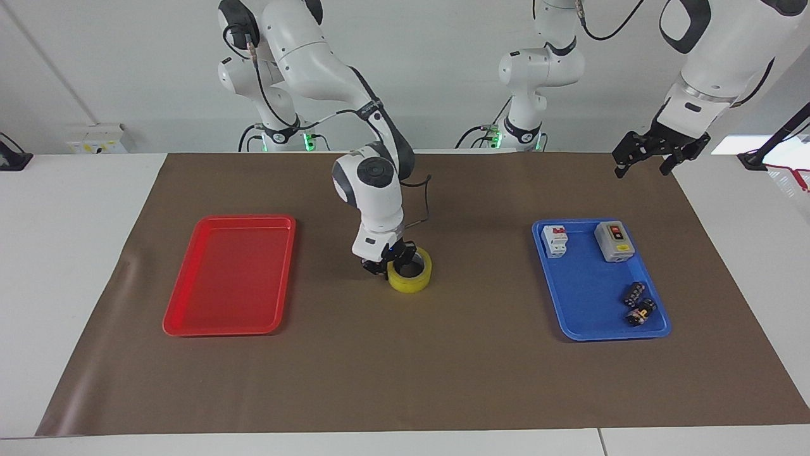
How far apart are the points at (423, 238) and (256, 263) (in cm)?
44.0
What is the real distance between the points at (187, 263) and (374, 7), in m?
1.143
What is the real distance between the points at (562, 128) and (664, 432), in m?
1.560
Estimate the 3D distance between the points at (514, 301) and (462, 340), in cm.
16.6
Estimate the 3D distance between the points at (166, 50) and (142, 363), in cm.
131.0
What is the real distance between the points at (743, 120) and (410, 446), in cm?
245.9
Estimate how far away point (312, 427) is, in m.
0.783
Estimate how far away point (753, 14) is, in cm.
47.7
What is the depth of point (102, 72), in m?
1.642
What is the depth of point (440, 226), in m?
1.081
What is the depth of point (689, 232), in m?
1.085
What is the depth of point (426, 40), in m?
1.601
